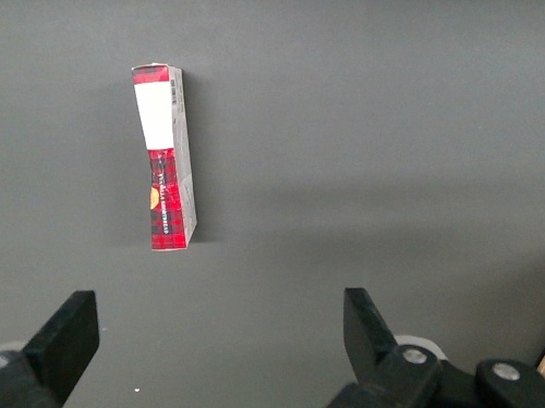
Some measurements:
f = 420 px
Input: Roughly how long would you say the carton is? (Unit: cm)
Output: 21.3 cm
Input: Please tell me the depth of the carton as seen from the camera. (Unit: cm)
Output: 47.2 cm
